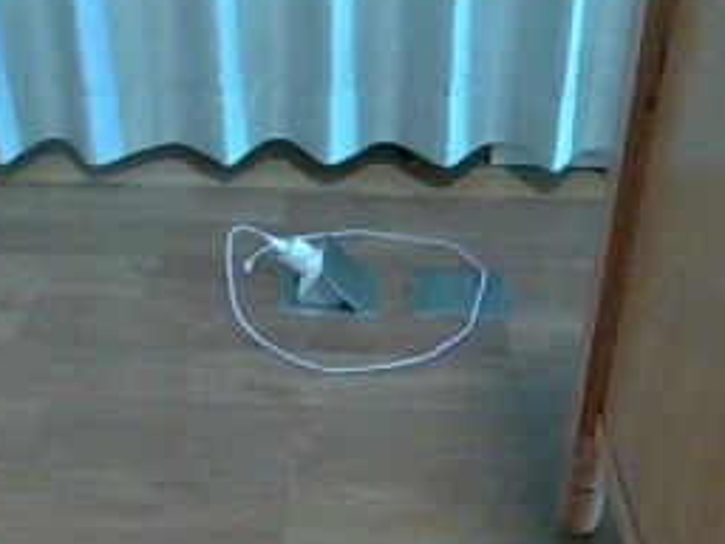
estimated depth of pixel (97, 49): 1557 mm
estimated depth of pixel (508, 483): 1021 mm
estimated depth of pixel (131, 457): 1039 mm
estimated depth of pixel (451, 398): 1151 mm
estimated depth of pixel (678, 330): 649 mm
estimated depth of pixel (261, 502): 984 mm
